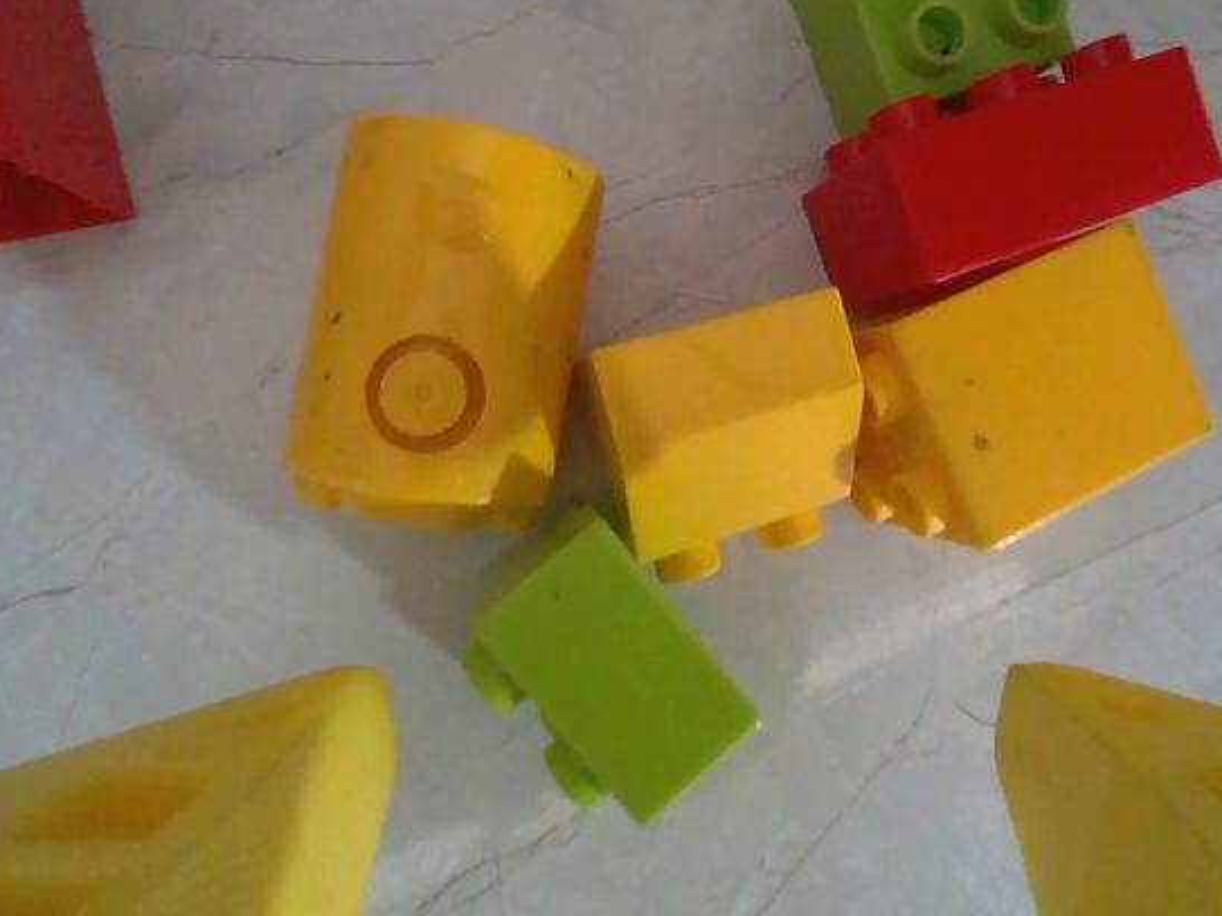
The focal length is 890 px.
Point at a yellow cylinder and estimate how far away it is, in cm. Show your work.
Position in the image: (442, 340)
Edge pixels: (408, 520), (481, 126)
Size in pixels = √((481 − 408)² + (520 − 126)²) = 401 px
Real size ≈ 4.7 cm
Distance = focal length × real size ÷ size in pixels = 890 × 4.7 ÷ 401 = 10.4 cm
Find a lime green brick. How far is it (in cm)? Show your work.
Position in the image: (642, 712)
Edge pixels: (520, 579), (692, 782)
Size in pixels = √((692 − 520)² + (782 − 579)²) = 266 px
Real size ≈ 3.1 cm
Distance = focal length × real size ÷ size in pixels = 890 × 3.1 ÷ 266 = 10.4 cm
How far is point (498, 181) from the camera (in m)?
0.10
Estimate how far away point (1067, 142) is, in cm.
11.5
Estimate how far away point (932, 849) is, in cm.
14.2
